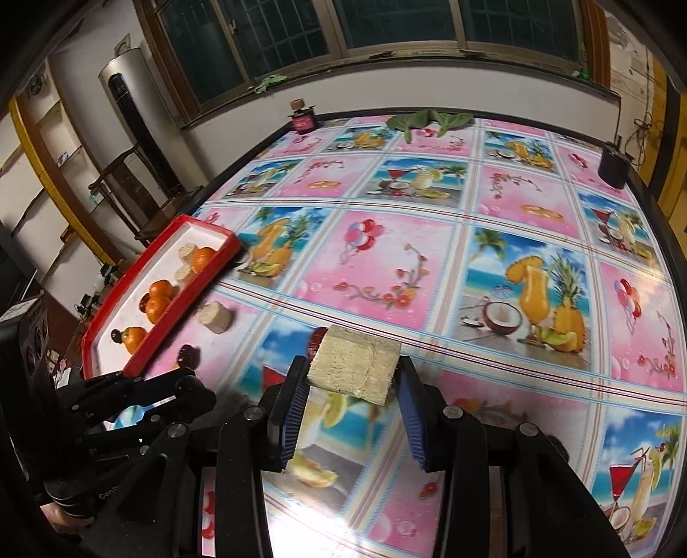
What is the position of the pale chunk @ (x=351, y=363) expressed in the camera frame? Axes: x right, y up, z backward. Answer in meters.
0.000, -0.029, -0.111
